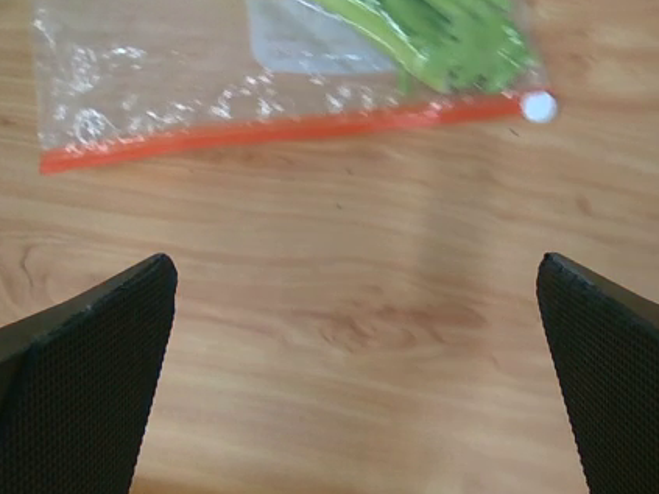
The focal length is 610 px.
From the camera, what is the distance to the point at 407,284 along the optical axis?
1.005 feet

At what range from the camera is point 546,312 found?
0.484ft

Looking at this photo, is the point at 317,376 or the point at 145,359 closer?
the point at 145,359

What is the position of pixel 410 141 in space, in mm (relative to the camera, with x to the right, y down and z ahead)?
(43, -56, 313)

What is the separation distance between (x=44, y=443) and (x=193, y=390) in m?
0.227

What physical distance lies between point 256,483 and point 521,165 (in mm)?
207

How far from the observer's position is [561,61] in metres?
0.307

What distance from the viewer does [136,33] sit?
13.39 inches

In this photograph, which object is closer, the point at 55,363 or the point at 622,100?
the point at 55,363

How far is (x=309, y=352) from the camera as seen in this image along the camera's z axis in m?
0.310

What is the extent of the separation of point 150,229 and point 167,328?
185 millimetres

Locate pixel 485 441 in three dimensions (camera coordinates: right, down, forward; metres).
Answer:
(0.075, 0.093, 0.294)

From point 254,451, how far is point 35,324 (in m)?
0.221

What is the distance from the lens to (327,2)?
318 millimetres

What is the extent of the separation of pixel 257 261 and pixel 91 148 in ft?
0.366

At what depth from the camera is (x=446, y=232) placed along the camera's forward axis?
1.005 feet

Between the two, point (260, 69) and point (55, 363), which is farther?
point (260, 69)

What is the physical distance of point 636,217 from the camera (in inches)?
11.59

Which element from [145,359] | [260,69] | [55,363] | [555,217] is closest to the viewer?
[55,363]

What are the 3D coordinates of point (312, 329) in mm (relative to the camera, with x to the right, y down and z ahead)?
(-8, 41, 310)

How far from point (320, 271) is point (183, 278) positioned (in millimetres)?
72

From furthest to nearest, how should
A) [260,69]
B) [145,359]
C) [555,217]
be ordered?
[260,69] > [555,217] > [145,359]

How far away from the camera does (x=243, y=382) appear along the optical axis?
31.2 cm
